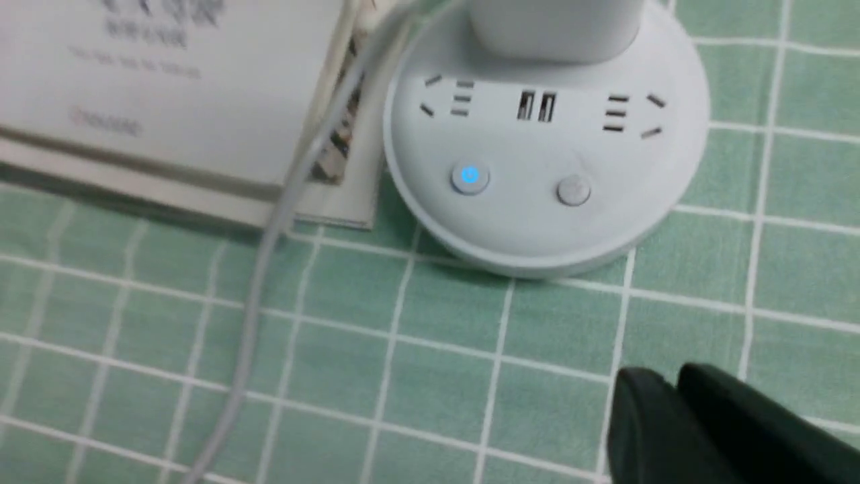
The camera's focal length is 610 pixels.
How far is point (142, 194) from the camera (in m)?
0.285
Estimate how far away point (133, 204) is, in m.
0.314
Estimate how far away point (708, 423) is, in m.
0.093
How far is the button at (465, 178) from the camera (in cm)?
24.7
